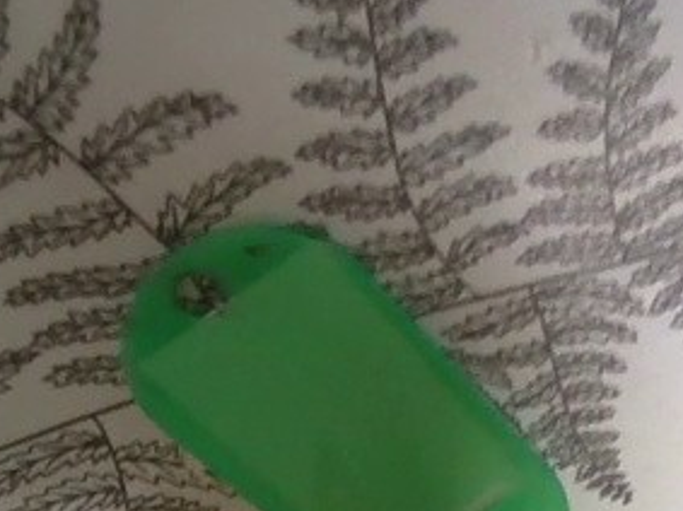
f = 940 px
Please estimate how far the point at column 462, row 141 lies from the point at column 493, row 468.
1. 3cm
2. 6cm
3. 13cm
1. 3cm
How far does the point at column 136, row 109 lie from the point of view of this shot?
1. 14cm
2. 7cm
2. 7cm
does the point at column 556, row 336 sit further than 19cm away from the lens
1. Yes
2. No
2. No
What depth would a depth sensor at the camera report for the point at column 493, row 468?
1. 8cm
2. 4cm
1. 8cm
I want to know how far the point at column 136, row 109 is from the point at column 556, row 336. I need it in centimeters.
4cm
Range to the point at column 39, row 143?
1. 4cm
2. 7cm
2. 7cm
how far away is the point at column 462, row 141 from the camera in this shot
1. 7cm
2. 4cm
1. 7cm
